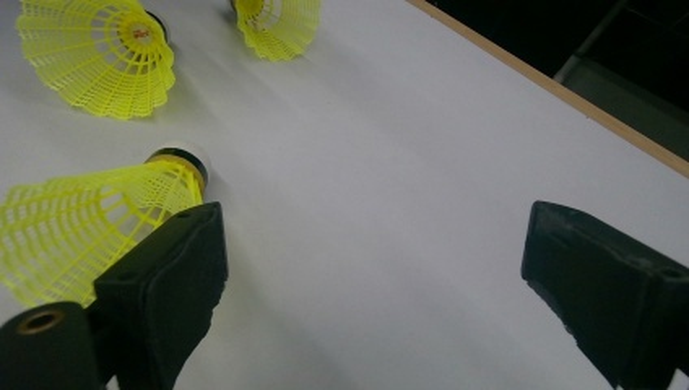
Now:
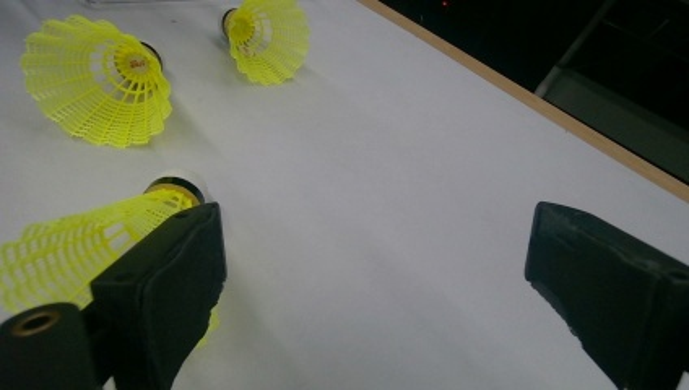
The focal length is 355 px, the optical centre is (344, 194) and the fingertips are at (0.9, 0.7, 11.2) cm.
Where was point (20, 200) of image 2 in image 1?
[17, 168]
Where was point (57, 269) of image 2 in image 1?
[50, 239]
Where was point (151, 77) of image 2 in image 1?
[155, 48]
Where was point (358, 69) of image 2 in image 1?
[371, 47]
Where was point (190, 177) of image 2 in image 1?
[193, 150]
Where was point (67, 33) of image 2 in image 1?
out of view
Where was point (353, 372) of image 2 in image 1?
[358, 359]
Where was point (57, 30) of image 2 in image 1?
out of view
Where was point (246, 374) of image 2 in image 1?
[246, 356]
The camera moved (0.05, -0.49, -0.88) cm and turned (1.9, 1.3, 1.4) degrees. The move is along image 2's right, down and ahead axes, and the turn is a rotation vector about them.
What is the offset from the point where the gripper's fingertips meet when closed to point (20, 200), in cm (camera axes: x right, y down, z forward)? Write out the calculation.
Match in image 1: (17, 168)
Lens distortion: small
Corrected for the turn = (17, 168) rotated by (-1.9, -1.3, -1.4) degrees = (2, 188)
Disparity in x = 2 - 20 = -18 px
Pixels from centre = 2 - 344 = -342 px
Depth = (focal length * move right - pixels from centre * move ahead) / disparity = (355 * 0.05 - (-342) * (-0.88)) / (-18) = (17.75 - 300.96) / (-18) = -283.21 / (-18) = 15.7 cm
Right of the camera ~ -14.5 cm
Down from the camera ~ 0.3 cm
Offset = (right, down, depth) - fingertips = (-14.5, 0.3, 15.7) - (0.9, 0.7, 11.2) = (-15.4, -0.4, 4.5) cm
Between the fingers? no
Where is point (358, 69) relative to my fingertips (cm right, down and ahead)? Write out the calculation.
Match in image 1: (371, 47)
Lens distortion: small
Corrected for the turn = (371, 47) rotated by (-1.9, -1.3, -1.4) degrees = (359, 60)
Disparity in y = 60 - 69 = -9 px, too small to triangulate
Estimated depth ~ 33.0 cm
Right of the camera ~ 1.3 cm
Down from the camera ~ -11.8 cm
Offset = (right, down, depth) - fingertips = (1.3, -11.8, 33.0) - (0.9, 0.7, 11.2) = (0.4, -12.5, 21.8) cm
Between the fingers? no
